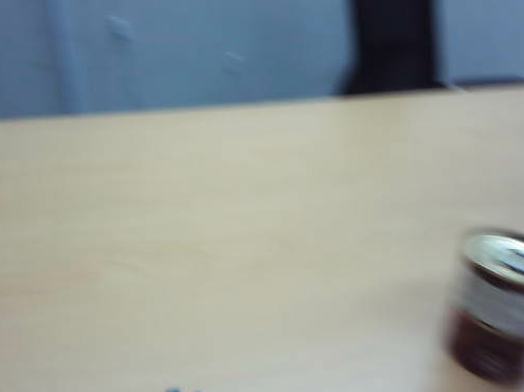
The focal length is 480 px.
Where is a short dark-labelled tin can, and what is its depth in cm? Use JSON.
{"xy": [508, 281], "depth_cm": 26.0}
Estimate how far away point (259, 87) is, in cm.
206.9
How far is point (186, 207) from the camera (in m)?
0.475
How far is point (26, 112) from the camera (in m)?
1.883
